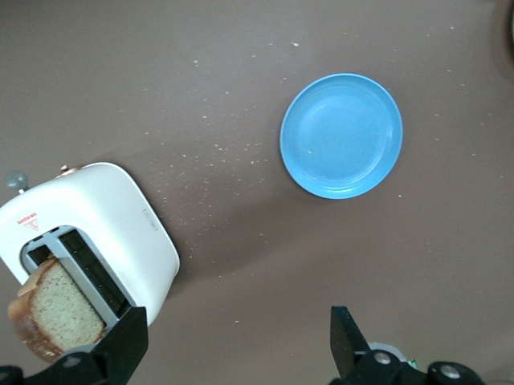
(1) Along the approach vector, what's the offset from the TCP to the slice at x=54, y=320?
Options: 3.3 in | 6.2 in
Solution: 6.2 in
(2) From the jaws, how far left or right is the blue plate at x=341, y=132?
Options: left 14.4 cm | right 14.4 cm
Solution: right 14.4 cm
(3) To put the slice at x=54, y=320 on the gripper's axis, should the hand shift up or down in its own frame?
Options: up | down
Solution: down
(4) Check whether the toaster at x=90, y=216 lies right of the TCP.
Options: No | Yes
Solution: No
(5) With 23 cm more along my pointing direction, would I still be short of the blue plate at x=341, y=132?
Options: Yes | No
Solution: Yes
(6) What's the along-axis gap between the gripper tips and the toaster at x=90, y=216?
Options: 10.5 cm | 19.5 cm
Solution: 19.5 cm
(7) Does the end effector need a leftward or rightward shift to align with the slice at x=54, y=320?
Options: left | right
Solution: left
